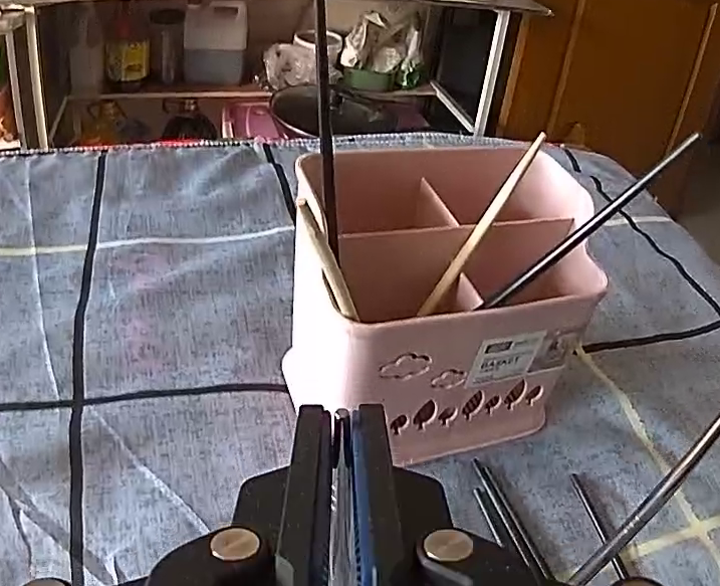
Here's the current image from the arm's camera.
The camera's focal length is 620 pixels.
<question>checking depth order, point (354,365) or point (535,173) nearer the camera?</question>
<answer>point (354,365)</answer>
<question>Estimate the camera's range to point (464,483). [millimetres]</question>
<answer>322</answer>
<question>Kindly provide the distance between point (671,328) and point (535,173). [millimetres]</question>
<answer>207</answer>
<question>Pick the nearer of point (671,328) and point (417,21).</question>
<answer>point (671,328)</answer>
<question>What's the camera depth reading for point (708,18), in millimetres?</question>
<answer>1481</answer>
